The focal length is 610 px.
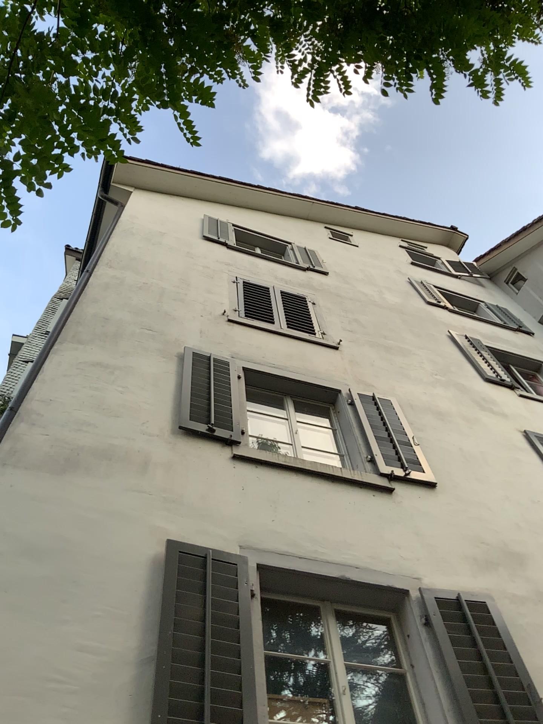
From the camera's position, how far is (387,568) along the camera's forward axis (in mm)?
4215

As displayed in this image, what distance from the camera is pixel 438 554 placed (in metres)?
4.52

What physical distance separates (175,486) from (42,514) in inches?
36.3

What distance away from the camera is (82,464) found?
416 centimetres

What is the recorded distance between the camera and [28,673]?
2885mm

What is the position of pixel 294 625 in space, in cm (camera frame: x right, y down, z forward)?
(15, 178, 408)

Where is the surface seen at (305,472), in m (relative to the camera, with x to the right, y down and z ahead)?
(0.27, 0.91, 4.91)

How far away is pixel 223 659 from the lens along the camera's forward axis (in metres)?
3.18

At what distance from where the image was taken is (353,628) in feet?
13.7

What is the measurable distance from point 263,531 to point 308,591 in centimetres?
49

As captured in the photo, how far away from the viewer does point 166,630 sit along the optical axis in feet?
10.7

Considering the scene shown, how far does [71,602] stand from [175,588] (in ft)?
1.88

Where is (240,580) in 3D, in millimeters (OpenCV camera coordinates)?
(-194, 1324, 3654)

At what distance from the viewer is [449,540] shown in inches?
186

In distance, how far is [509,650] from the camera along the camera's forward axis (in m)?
3.92
